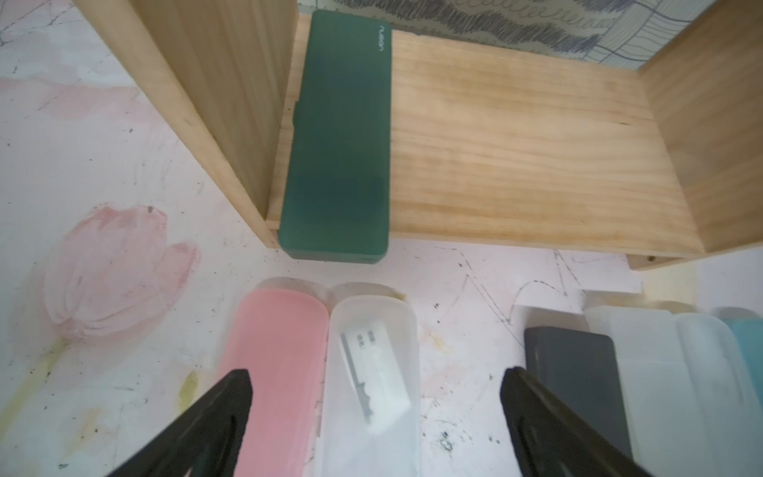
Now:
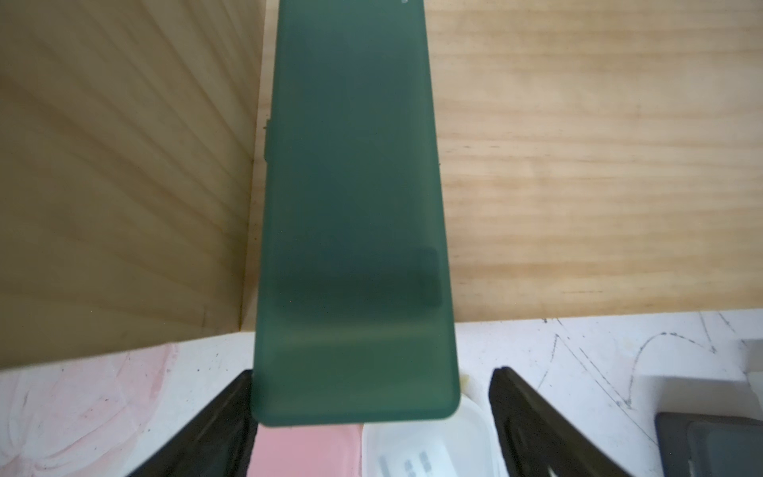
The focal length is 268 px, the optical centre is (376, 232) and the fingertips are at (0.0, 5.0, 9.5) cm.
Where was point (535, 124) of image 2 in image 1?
[453, 131]
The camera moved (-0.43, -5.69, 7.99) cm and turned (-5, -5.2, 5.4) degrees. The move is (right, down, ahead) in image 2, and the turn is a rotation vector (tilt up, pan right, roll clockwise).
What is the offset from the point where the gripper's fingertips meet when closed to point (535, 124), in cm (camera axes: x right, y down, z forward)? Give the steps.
Same point in image 1: (453, 131)
Lens distortion: small
Corrected for the turn = (453, 131) rotated by (5, 5.2, -5.4) degrees = (472, 91)
Disparity in x = 472 − 535 = -63 px
Pixels from centre = 472 − 376 = 96 px
Depth = (focal length × move right − pixels from centre × move ahead) / disparity = (268 × (-0.43) − 96 × 7.99) / (-63) = (-115.24 − 767.04) / (-63) = -882.28 / (-63) = 14.0 cm
Right of the camera ≈ 8.3 cm
Down from the camera ≈ -5.3 cm
From the fingertips = (right, down, depth) − fingertips = (8.3, -5.3, 14.0) − (0.0, 5.0, 9.5) = (8.3, -10.3, 4.5) cm
Between the fingers? no
